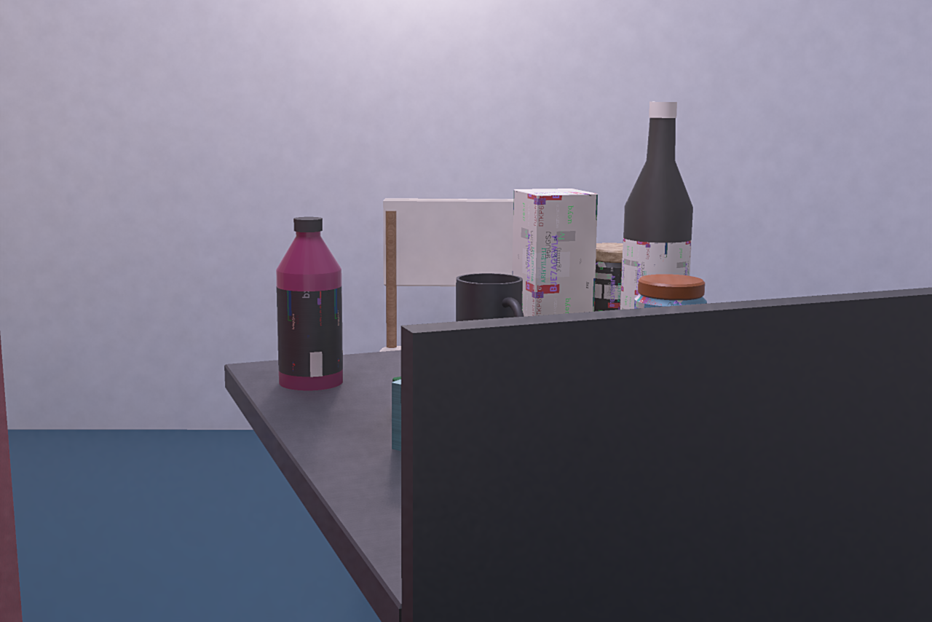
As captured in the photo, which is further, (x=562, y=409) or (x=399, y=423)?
(x=399, y=423)

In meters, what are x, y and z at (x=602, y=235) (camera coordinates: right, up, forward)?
(0.449, 0.248, 3.520)

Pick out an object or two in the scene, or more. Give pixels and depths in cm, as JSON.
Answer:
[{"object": "box", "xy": [555, 250], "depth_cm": 121.7}]

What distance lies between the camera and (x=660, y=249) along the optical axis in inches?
46.05

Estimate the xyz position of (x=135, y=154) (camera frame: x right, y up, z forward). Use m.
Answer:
(-1.061, 0.501, 3.429)

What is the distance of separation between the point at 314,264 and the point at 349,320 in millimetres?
2460

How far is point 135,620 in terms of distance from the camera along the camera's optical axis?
229.4 cm

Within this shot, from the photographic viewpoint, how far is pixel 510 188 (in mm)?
3482

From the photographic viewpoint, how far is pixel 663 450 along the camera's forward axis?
0.63 metres

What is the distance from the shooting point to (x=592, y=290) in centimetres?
124.1

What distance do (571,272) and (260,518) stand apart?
186.1cm

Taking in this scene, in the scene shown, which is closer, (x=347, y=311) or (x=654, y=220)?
(x=654, y=220)

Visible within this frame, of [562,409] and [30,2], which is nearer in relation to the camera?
[562,409]

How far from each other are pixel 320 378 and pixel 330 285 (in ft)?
0.33

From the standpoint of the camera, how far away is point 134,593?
7.943ft

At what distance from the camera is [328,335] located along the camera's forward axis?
1121 millimetres

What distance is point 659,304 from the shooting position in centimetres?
98.4

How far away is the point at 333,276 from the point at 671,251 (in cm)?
36.9
